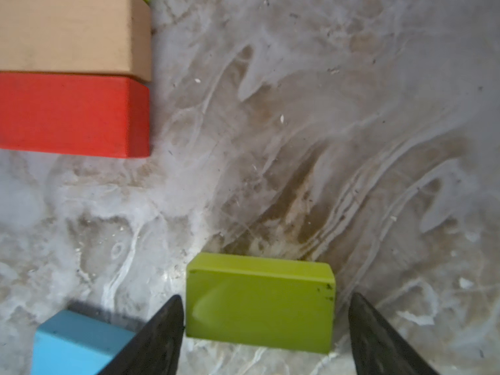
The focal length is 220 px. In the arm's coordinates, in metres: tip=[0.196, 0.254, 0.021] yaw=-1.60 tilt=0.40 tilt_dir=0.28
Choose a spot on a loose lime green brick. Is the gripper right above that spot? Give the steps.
Loose lime green brick: at (260, 313)
Spot straight below the gripper: (268, 307)
Gap right in the picture ≈ -0.003 m
Gap up in the picture ≈ 0.002 m
Picture right, in the arm's axes = (cos(yaw), sin(yaw)) = (cos(-1.60), sin(-1.60)) = (-0.029, -1.000)
Picture up, in the arm's axes = (-sin(yaw), cos(yaw)) = (1.000, -0.029)
Move = gap right · picture right + gap up · picture up = -0.003 · (-0.029, -1.000) + 0.002 · (1.000, -0.029) = (0.002, 0.003) m
Goal = tip + move = (0.196, 0.254) + (0.002, 0.003) = (0.198, 0.257) m
Distance to move = √(0.002² + 0.003²) = 0.004 m
Lined up (within 0.02 m)? 0.004 < 0.02, so yes
